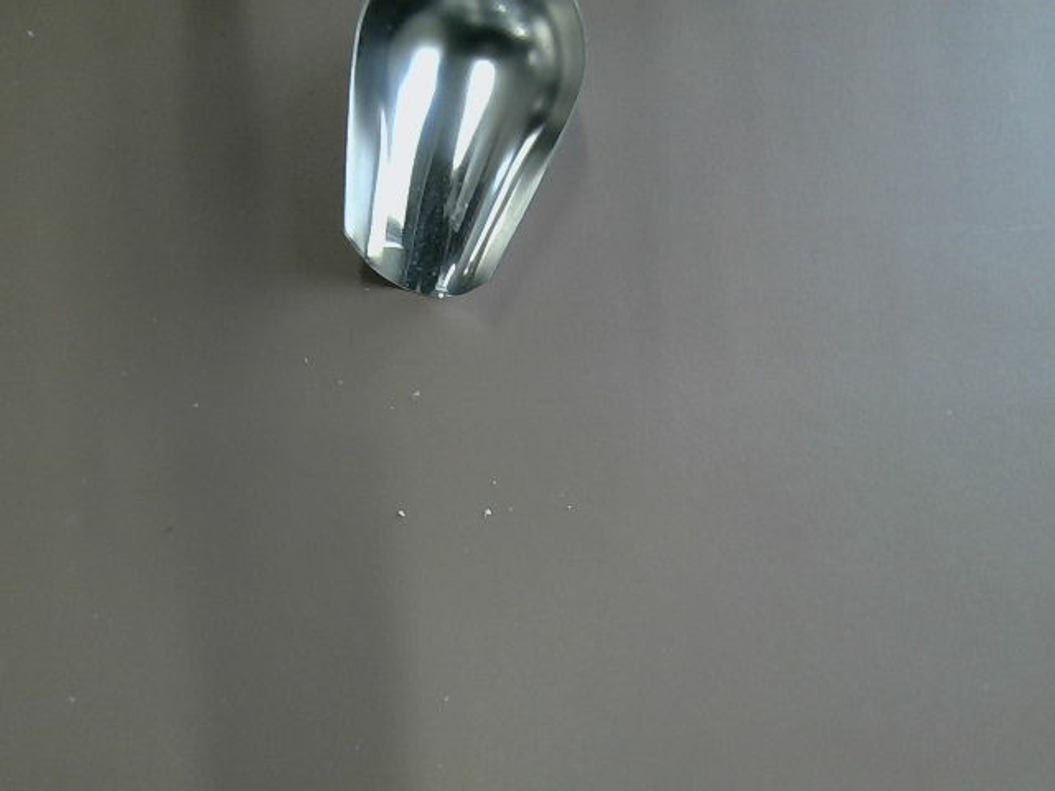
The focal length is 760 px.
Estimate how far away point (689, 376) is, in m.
0.35
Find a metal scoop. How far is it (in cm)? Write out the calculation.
Location: (464, 83)
Edge pixels: (347, 139), (553, 150)
Span in pixels = √((553 − 347)² + (150 − 139)²) = 206 px
Real span ≈ 8.7 cm
Distance from the camera = focal length × real span / span in pixels = 760 × 8.7 / 206 = 32.1 cm
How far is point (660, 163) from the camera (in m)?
0.36
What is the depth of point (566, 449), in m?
0.35
